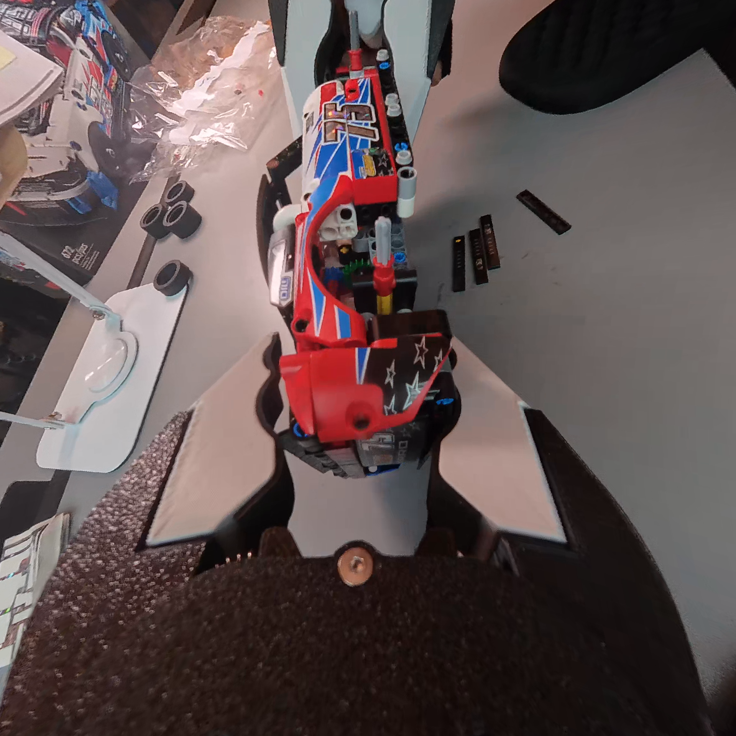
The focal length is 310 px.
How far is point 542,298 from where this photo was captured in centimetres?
19.5

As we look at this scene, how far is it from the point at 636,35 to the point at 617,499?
1.012ft

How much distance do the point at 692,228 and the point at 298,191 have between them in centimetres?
32.8

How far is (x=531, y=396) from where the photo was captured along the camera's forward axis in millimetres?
176

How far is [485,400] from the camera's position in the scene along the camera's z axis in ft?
0.310

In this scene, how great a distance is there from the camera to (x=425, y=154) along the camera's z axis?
0.940 ft

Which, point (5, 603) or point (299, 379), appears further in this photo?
point (5, 603)

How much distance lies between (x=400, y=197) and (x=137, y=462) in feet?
0.424

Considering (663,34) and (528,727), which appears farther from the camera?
(663,34)

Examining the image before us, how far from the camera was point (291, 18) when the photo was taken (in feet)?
0.557

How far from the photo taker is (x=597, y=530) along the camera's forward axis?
6.1 centimetres

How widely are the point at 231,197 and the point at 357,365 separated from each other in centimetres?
42.4

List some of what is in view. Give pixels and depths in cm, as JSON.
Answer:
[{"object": "plastic bag", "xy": [199, 91], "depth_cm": 46.4}, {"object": "printed box", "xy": [68, 119], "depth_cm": 43.2}, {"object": "grey table", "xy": [597, 358], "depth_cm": 17.0}, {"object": "dark sleeve", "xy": [617, 51], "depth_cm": 21.6}, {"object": "single tyre", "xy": [173, 276], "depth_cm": 34.8}]

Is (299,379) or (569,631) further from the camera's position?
(299,379)

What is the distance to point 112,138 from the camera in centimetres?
48.1

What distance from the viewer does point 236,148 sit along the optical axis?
1.469 ft

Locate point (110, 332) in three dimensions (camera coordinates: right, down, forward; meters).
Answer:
(-0.315, -0.043, 0.377)

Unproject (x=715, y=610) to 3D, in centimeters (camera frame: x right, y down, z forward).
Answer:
(13.7, 9.5, 12.1)
